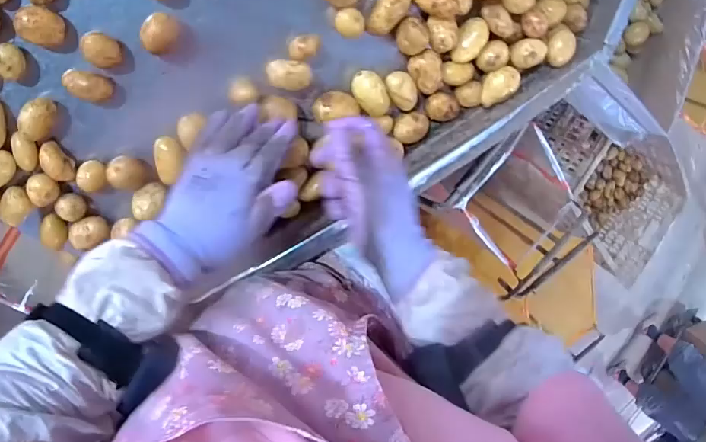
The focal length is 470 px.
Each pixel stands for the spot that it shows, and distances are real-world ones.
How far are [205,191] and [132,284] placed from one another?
0.110m

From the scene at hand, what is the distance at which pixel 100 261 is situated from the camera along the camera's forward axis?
320 mm

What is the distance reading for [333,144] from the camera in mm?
415

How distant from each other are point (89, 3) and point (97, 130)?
146 millimetres

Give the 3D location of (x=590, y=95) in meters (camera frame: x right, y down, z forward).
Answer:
(0.411, -0.194, 0.698)

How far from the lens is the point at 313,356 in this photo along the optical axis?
313 millimetres

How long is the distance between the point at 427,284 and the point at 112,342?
262 mm

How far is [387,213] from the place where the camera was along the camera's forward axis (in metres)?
0.402

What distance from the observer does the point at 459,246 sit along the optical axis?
1.401 meters

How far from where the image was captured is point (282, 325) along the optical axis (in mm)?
353

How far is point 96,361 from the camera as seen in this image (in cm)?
30.2

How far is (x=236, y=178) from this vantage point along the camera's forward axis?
40.9 cm

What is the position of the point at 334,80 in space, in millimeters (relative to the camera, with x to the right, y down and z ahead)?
(-19, -163, 531)

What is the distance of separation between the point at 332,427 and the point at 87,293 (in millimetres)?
205

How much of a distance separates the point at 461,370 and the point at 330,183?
8.14 inches

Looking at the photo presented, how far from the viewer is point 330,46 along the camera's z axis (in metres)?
0.509

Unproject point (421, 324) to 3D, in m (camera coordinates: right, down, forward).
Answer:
(0.061, 0.090, 0.399)
